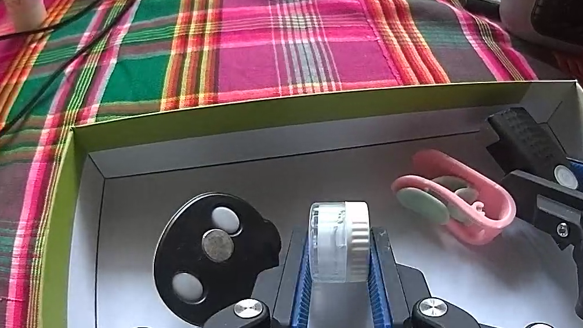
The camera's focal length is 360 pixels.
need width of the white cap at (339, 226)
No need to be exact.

The true width of the white cap at (339, 226) is 2 cm.

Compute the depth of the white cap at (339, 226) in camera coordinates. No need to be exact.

Relative to the camera, the white cap at (339, 226) sits at a depth of 11 cm.

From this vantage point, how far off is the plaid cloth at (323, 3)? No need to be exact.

Measured from the camera, the plaid cloth at (323, 3) is 23 cm away.

